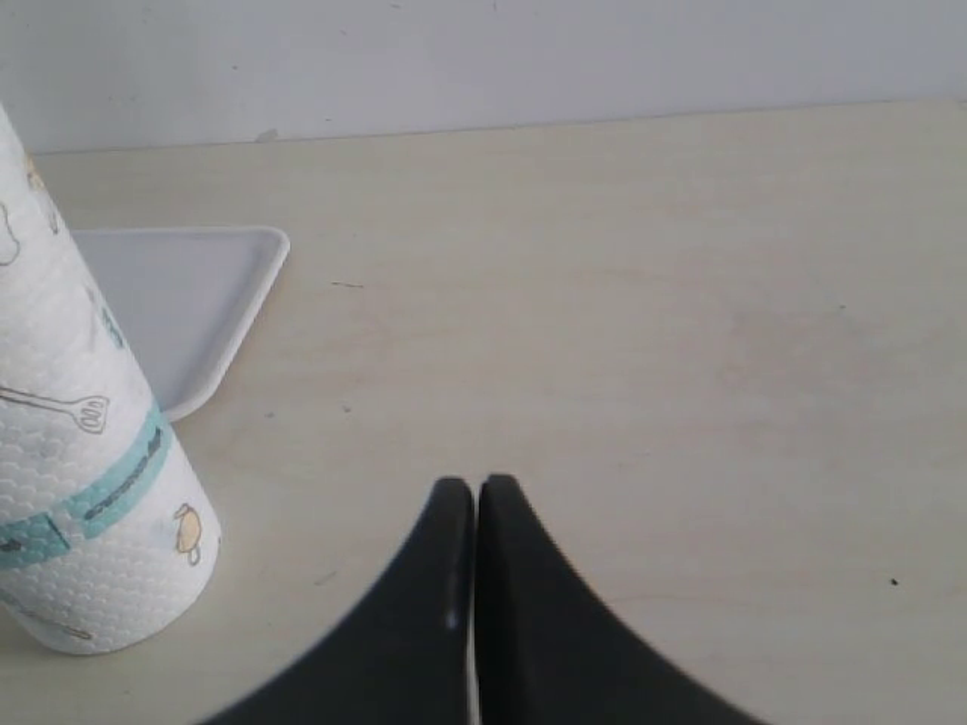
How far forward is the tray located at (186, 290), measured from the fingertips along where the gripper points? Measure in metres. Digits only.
0.354
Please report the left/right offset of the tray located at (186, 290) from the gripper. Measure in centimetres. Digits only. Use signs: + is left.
18.2
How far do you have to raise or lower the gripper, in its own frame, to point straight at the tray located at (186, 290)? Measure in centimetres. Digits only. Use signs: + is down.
7.0
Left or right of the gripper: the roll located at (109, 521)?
left
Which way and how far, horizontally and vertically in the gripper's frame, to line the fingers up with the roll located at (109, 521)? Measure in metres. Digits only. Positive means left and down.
(0.124, 0.078)
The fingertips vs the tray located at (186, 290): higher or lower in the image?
lower
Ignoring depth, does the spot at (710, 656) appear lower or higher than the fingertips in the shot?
lower
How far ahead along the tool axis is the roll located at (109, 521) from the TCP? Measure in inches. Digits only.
4.6
